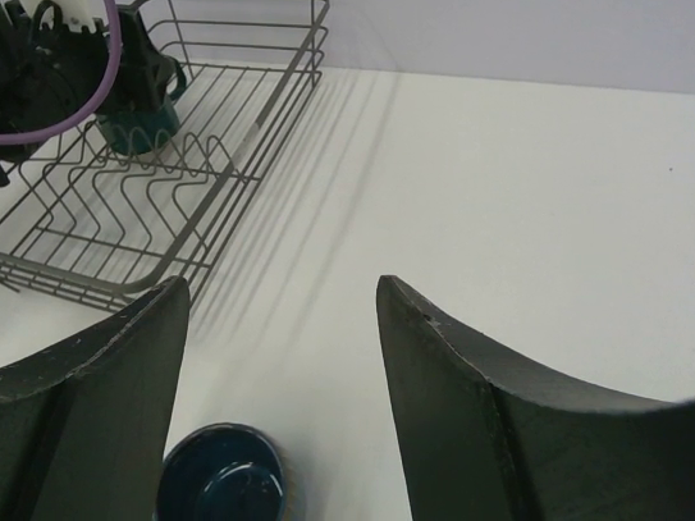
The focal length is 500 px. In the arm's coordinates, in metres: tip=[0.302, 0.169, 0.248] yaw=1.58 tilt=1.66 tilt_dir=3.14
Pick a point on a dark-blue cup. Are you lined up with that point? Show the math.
Dark-blue cup: pixel (220, 476)
Going straight down, the gripper lands at: (341, 511)
Gap right in the image ≈ -0.077 m
Gap up in the image ≈ 0.021 m
Image right, in the arm's axes = (cos(yaw), sin(yaw)) = (cos(1.58), sin(1.58)) = (-0.009, 1.000)
Image up, in the arm's axes = (-sin(yaw), cos(yaw)) = (-1.000, -0.009)
Move = gap right × image right + gap up × image up = -0.077 × (-0.009, 1.000) + 0.021 × (-1.000, -0.009) = (-0.020, -0.077) m
Target = tip + move = (0.302, 0.169) + (-0.020, -0.077) = (0.282, 0.092) m
Length of the move = √((-0.020)² + (-0.077)²) = 0.080 m
Lined up (within 0.02 m)? 0.080 ≥ 0.02, so no
